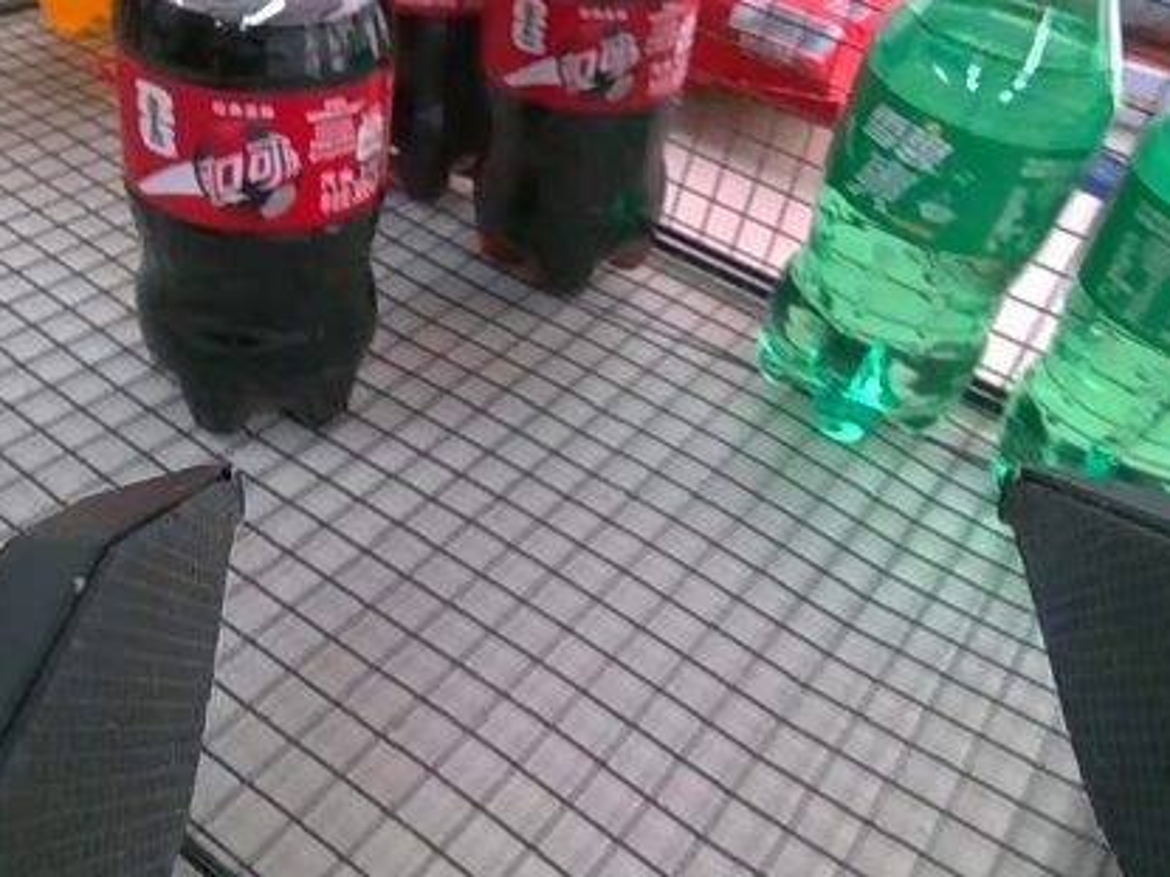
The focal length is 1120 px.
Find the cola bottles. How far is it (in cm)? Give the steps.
Position in the image: (255, 122)
Endpoints: (120, 107), (391, 93)
Apparent span = √((391 - 120)² + (107 - 93)²) = 271 px
True span ≈ 5.9 cm
Distance = focal length · true span / apparent span = 1120 · 5.9 / 271 = 24.4 cm
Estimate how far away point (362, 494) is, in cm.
28.4
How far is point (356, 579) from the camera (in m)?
0.26
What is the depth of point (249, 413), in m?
0.29
